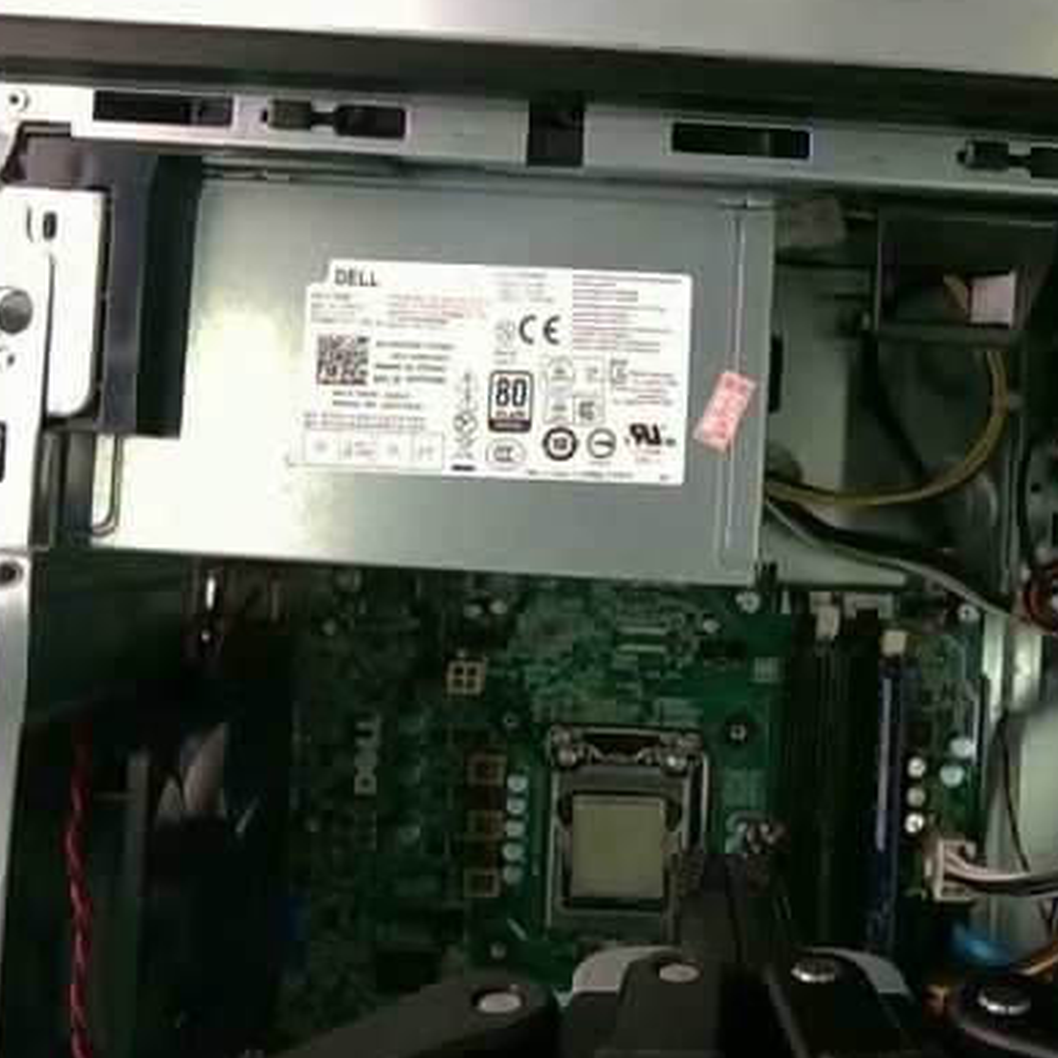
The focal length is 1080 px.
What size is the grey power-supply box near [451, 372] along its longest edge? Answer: 0.116 m
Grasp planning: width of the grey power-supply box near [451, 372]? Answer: 0.078 m
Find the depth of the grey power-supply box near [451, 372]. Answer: 0.216 m
